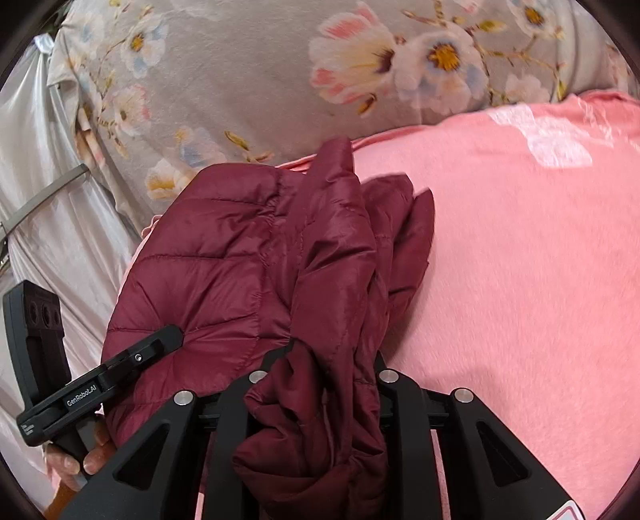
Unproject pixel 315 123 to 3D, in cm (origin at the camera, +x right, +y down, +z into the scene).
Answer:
(-1.4, -29.2, 44.1)

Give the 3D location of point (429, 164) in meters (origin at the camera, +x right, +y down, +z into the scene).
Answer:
(0.155, -0.149, 0.311)

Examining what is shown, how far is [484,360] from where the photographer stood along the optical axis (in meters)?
0.117

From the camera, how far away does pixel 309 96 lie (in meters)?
0.387

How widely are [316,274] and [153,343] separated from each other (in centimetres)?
12.3

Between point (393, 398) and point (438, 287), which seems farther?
point (438, 287)

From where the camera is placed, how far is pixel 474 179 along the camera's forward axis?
0.250 metres

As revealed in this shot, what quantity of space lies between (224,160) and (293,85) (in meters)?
0.256

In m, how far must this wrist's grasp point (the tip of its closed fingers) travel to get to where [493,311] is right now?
0.116

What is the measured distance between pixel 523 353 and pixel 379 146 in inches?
16.74

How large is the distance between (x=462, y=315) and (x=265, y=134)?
1.645 feet

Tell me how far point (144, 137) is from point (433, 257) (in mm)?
697

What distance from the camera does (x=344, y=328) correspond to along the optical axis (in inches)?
3.03

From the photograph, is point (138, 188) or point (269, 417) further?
point (138, 188)

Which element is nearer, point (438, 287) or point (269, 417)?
point (269, 417)

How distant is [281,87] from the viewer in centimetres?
37.3

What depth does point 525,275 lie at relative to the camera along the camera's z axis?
14.0 cm

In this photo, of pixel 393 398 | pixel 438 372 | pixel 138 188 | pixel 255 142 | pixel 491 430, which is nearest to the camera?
pixel 491 430

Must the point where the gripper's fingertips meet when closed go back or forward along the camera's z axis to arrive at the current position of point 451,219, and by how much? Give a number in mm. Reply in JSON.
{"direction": "forward", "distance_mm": 96}

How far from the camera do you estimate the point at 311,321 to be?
0.084m

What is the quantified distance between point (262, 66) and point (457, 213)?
416 mm

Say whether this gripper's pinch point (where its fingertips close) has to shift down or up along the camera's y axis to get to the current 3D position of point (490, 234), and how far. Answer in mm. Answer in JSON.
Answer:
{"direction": "up", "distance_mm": 67}

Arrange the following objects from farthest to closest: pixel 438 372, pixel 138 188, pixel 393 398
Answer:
pixel 138 188 → pixel 438 372 → pixel 393 398

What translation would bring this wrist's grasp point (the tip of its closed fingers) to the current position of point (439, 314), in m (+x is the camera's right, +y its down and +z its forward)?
(0.083, -0.003, 0.034)

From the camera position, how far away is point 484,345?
124 mm

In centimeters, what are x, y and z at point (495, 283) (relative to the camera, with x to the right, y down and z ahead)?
(13.0, 1.1, 15.2)

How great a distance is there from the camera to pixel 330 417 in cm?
6.4
